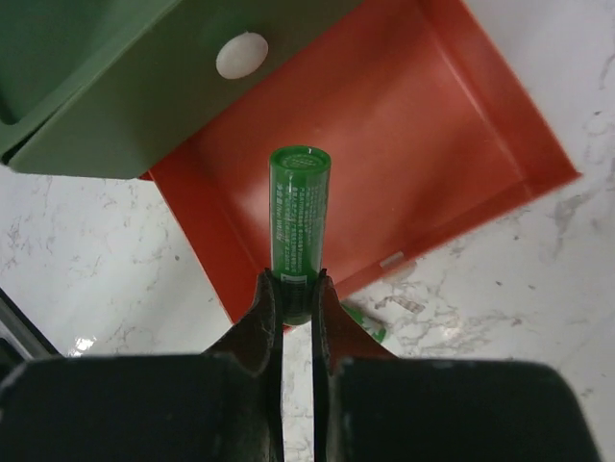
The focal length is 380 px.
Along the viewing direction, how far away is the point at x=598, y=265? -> Its depth is about 27.2 centimeters.
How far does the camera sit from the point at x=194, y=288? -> Roughly 36.8 centimeters from the viewpoint.
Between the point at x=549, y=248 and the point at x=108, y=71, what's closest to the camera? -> the point at x=108, y=71
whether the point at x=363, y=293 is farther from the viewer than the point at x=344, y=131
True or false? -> True.
